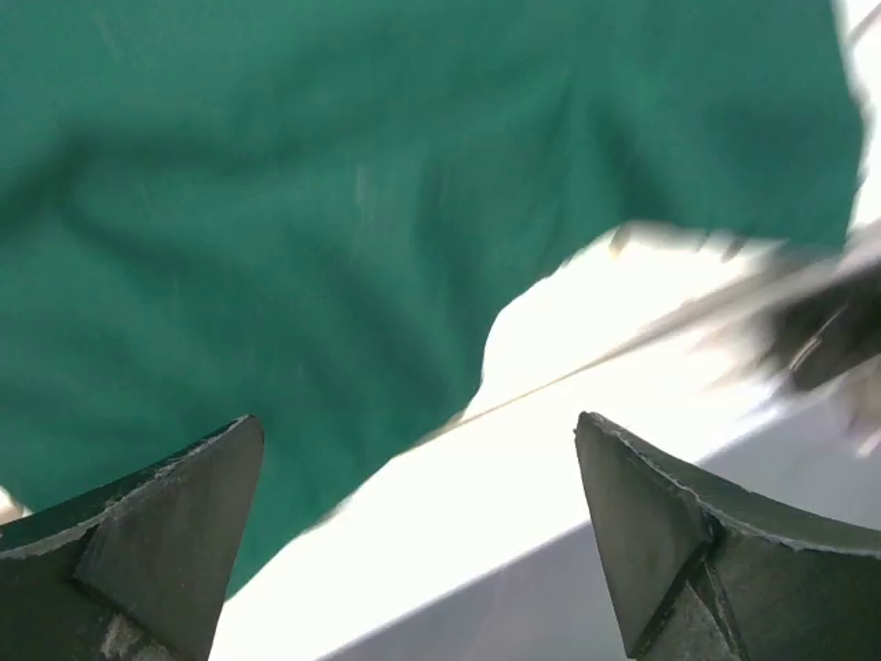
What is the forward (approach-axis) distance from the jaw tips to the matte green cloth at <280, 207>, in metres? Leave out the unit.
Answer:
0.153
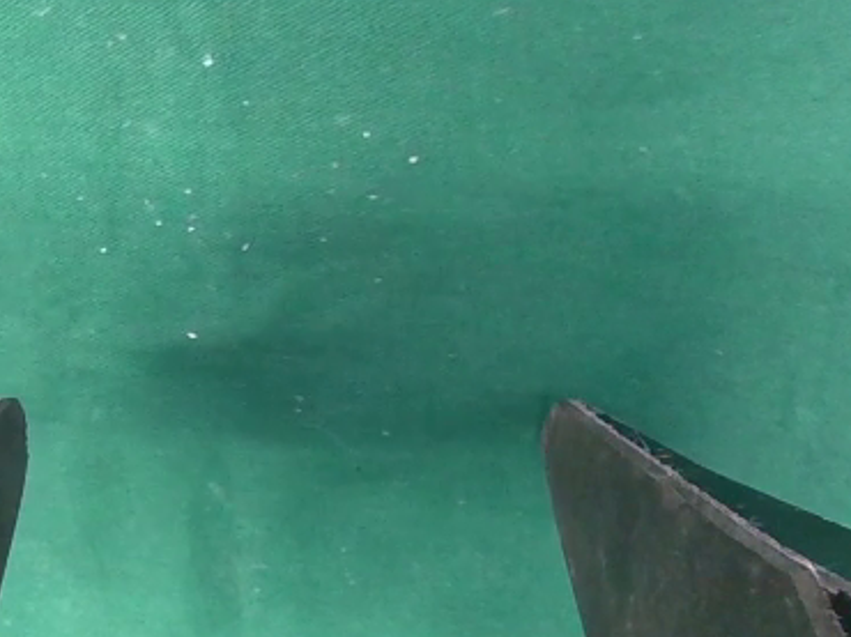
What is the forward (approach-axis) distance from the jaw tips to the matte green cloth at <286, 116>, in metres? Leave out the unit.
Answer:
0.038
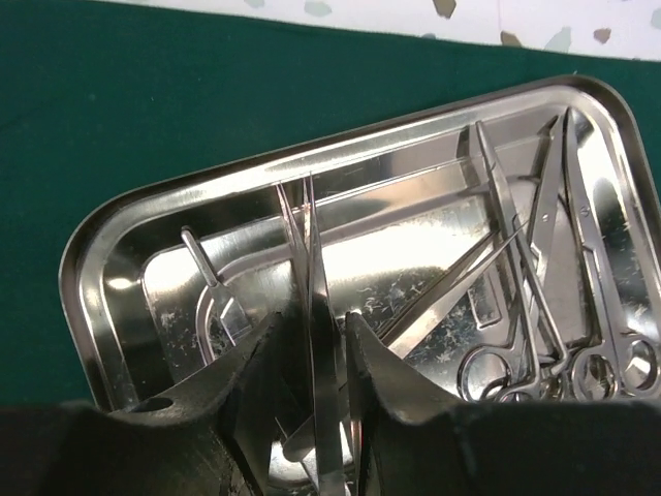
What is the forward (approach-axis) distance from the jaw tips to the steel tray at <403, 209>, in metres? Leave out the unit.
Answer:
0.046
